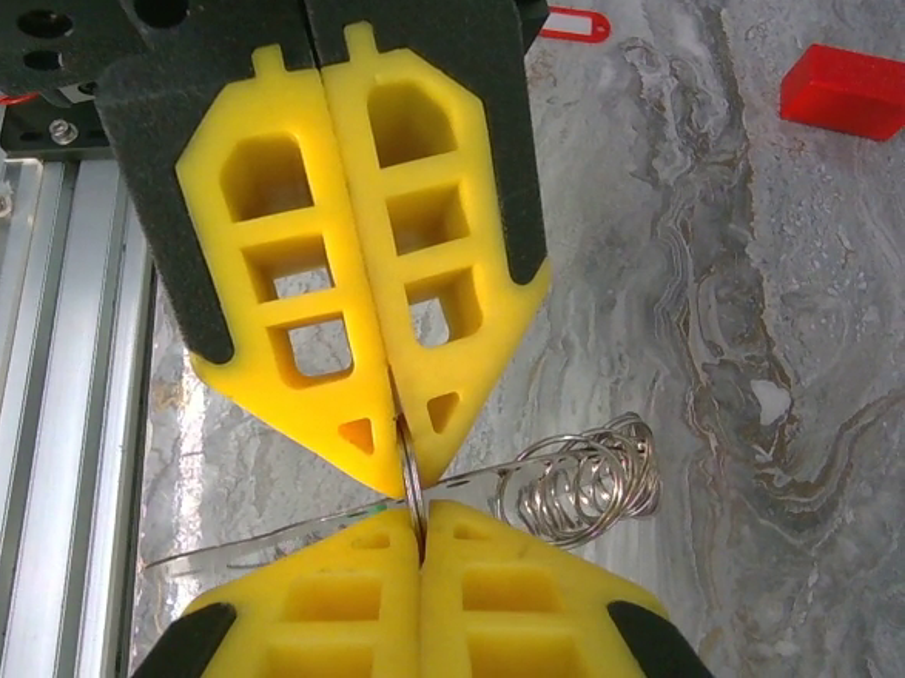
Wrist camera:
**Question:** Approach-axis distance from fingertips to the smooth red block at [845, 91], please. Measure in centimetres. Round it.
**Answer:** ~26 cm

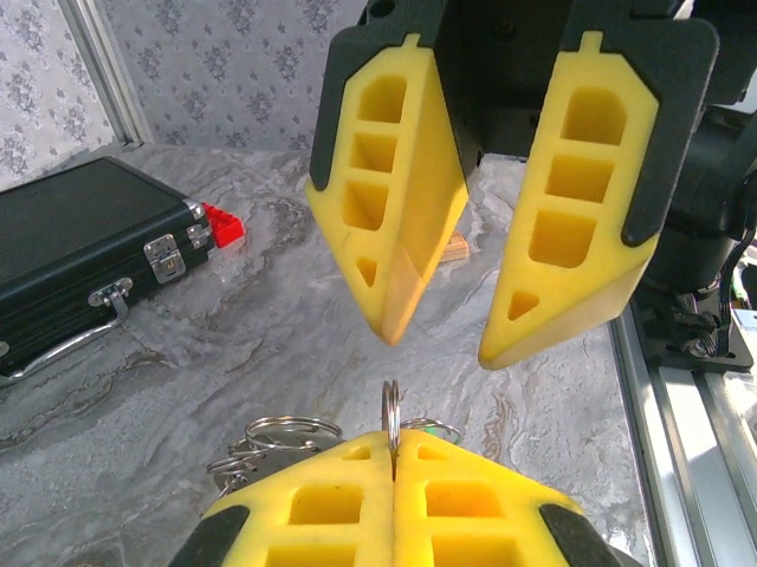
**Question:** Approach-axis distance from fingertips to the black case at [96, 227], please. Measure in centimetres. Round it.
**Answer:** ~30 cm

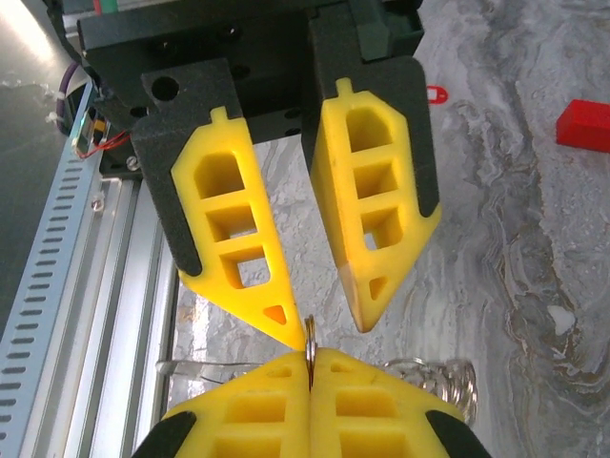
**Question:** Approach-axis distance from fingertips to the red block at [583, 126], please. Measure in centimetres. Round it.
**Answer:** ~26 cm

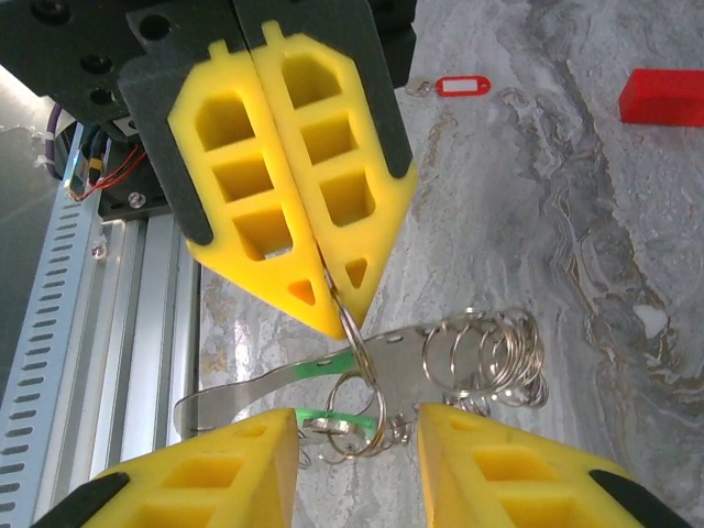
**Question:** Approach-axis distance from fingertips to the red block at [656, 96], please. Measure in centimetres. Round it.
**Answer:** ~27 cm

